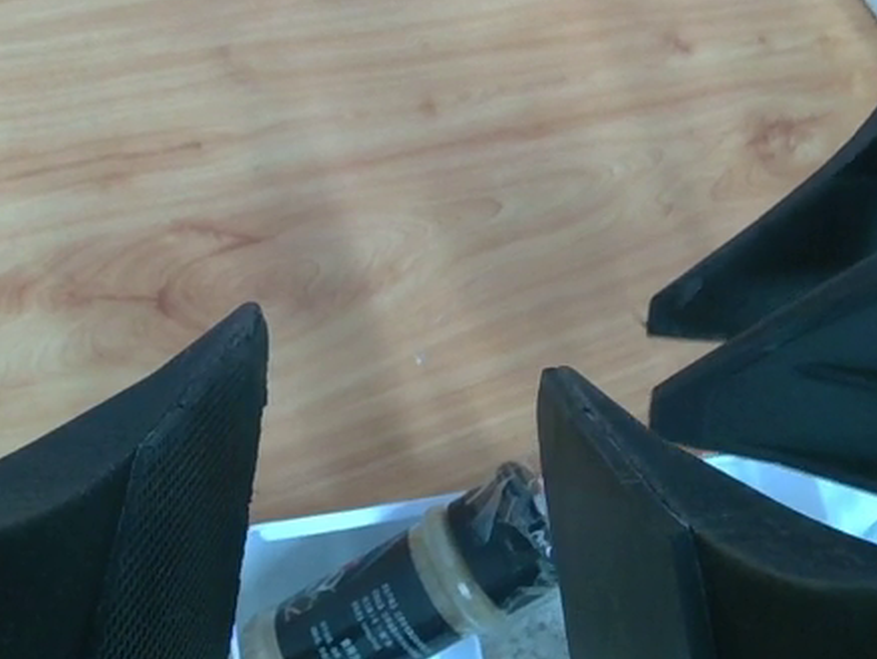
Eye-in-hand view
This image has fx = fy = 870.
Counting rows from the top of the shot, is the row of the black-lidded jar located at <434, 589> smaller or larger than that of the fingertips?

larger

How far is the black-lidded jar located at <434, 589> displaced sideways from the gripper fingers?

right 0.4 in

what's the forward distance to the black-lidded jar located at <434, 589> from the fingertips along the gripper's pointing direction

0.3 in

